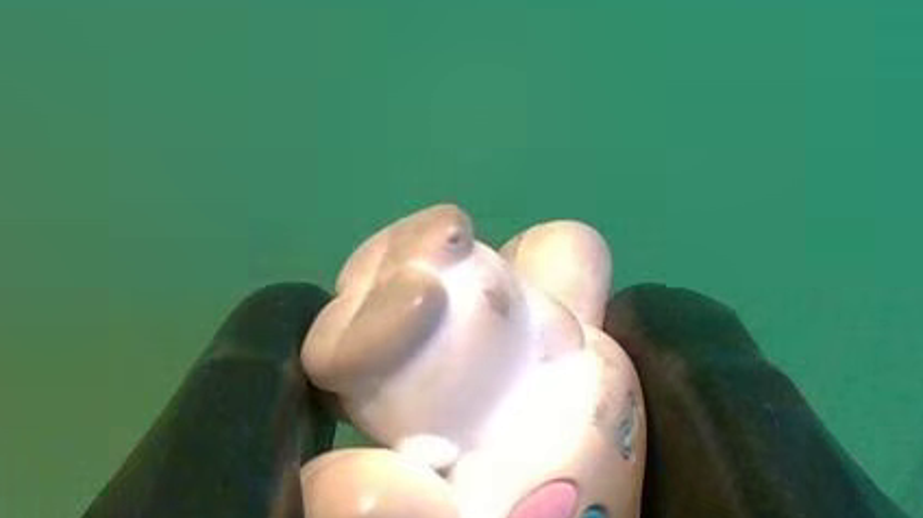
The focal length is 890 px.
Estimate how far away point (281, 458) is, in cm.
7.0
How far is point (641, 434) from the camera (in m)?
0.080
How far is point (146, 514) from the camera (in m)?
0.063
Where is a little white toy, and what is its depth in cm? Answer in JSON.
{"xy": [462, 351], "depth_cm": 7.6}
